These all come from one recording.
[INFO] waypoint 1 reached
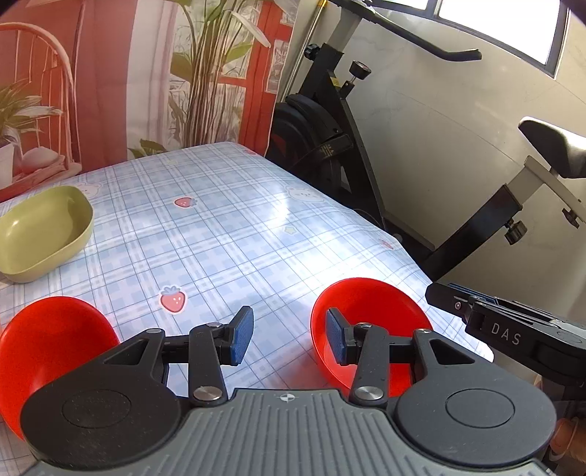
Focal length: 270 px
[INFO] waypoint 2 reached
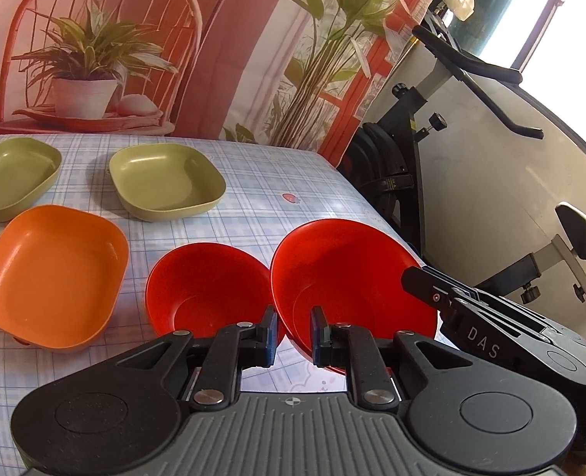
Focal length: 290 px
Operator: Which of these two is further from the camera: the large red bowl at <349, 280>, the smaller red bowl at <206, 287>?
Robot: The smaller red bowl sits farther back.
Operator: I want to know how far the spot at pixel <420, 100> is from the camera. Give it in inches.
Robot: Looks like 29.1 inches.
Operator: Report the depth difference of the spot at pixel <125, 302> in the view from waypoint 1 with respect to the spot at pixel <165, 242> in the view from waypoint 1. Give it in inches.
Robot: Just about -2.7 inches.
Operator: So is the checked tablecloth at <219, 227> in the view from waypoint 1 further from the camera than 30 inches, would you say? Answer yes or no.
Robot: no
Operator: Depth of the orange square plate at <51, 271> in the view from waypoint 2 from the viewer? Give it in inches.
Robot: That's 8.0 inches.
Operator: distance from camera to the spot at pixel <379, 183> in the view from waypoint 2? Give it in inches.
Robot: Maybe 33.0 inches.
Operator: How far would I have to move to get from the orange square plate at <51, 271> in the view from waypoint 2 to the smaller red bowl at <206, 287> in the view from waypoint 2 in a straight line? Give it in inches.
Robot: Close to 6.3 inches.
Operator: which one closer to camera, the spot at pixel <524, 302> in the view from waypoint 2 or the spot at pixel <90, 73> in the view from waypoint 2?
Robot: The spot at pixel <90, 73> in the view from waypoint 2, it seems.
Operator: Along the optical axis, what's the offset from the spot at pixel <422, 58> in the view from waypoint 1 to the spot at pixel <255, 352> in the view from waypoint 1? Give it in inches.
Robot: Around -16.8 inches, I think.
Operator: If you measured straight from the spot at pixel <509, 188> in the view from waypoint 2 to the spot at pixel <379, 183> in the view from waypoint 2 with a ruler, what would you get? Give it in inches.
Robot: Roughly 18.8 inches.
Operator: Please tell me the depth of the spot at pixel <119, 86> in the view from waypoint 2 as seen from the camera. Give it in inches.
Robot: I'd say 17.1 inches.
